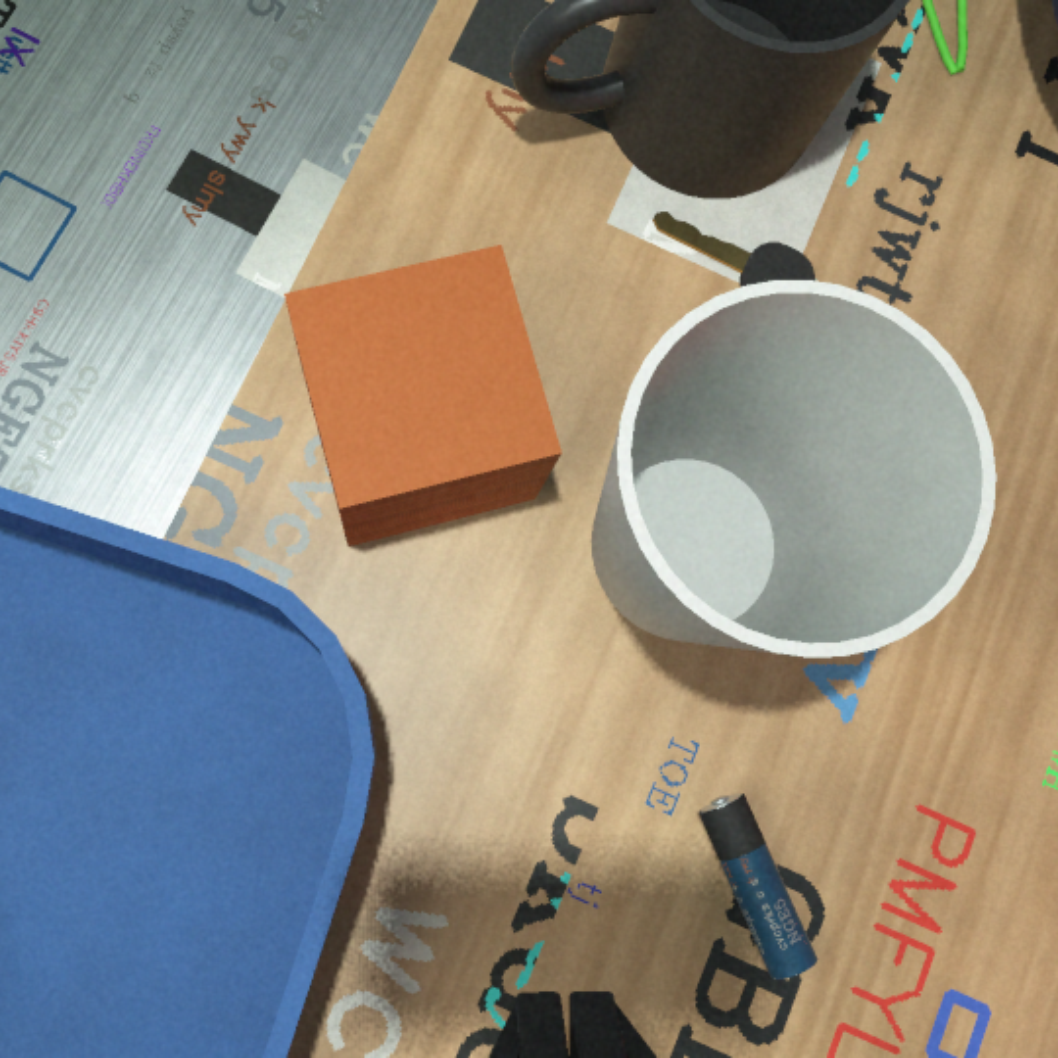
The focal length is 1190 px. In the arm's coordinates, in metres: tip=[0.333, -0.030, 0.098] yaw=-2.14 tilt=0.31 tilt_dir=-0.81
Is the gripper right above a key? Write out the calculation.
Key: pixel (737, 257)
Going straight down, the gripper lands at: (467, 870)
Error right in the picture ≈ 0.087 m
Error up in the picture ≈ 0.187 m
Picture right, in the arm's axes = (cos(yaw), sin(yaw)) = (cos(-2.14), sin(-2.14)) = (-0.539, -0.842)
Picture up, in the arm's axes = (-sin(yaw), cos(yaw)) = (0.842, -0.539)
Move = error right · picture right + error up · picture up = 0.087 · (-0.539, -0.842) + 0.187 · (0.842, -0.539) = (0.111, -0.174) m
New position = tip + move = (0.333, -0.030) + (0.111, -0.174) = (0.444, -0.204) m
Length of the move = √(0.111² + (-0.174)²) = 0.206 m
Lined up (within 0.02 m)? 0.206 ≥ 0.02, so no
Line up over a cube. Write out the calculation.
Cube: pixel (424, 392)
Going straight down, the gripper lands at: (467, 870)
Error right in the picture ≈ -0.015 m
Error up in the picture ≈ 0.123 m
Picture right, in the arm's axes = (cos(yaw), sin(yaw)) = (cos(-2.14), sin(-2.14)) = (-0.539, -0.842)
Picture up, in the arm's axes = (-sin(yaw), cos(yaw)) = (0.842, -0.539)
Move = error right · picture right + error up · picture up = -0.015 · (-0.539, -0.842) + 0.123 · (0.842, -0.539) = (0.112, -0.054) m
New position = tip + move = (0.333, -0.030) + (0.112, -0.054) = (0.445, -0.084) m
Length of the move = √(0.112² + (-0.054)²) = 0.124 m
Lined up before moving (within 0.02 m)? 0.124 ≥ 0.02, so no
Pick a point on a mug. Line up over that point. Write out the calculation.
Mug: pixel (708, 81)
Going straight down, the gripper lands at: (467, 870)
Error right in the picture ≈ 0.062 m
Error up in the picture ≈ 0.213 m
Picture right, in the arm's axes = (cos(yaw), sin(yaw)) = (cos(-2.14), sin(-2.14)) = (-0.539, -0.842)
Picture up, in the arm's axes = (-sin(yaw), cos(yaw)) = (0.842, -0.539)
Move = error right · picture right + error up · picture up = 0.062 · (-0.539, -0.842) + 0.213 · (0.842, -0.539) = (0.146, -0.167) m
New position = tip + move = (0.333, -0.030) + (0.146, -0.167) = (0.479, -0.197) m
Length of the move = √(0.146² + (-0.167)²) = 0.222 m
Lined up before moving (within 0.02 m)? 0.222 ≥ 0.02, so no
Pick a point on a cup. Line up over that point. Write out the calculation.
Cup: pixel (794, 477)
Going straight down, the gripper lands at: (467, 870)
Error right in the picture ≈ 0.091 m
Error up in the picture ≈ 0.110 m
Picture right, in the arm's axes = (cos(yaw), sin(yaw)) = (cos(-2.14), sin(-2.14)) = (-0.539, -0.842)
Picture up, in the arm's axes = (-sin(yaw), cos(yaw)) = (0.842, -0.539)
Move = error right · picture right + error up · picture up = 0.091 · (-0.539, -0.842) + 0.110 · (0.842, -0.539) = (0.044, -0.136) m
New position = tip + move = (0.333, -0.030) + (0.044, -0.136) = (0.377, -0.166) m
Length of the move = √(0.044² + (-0.136)²) = 0.143 m
Lined up before moving (within 0.02 m)? 0.143 ≥ 0.02, so no
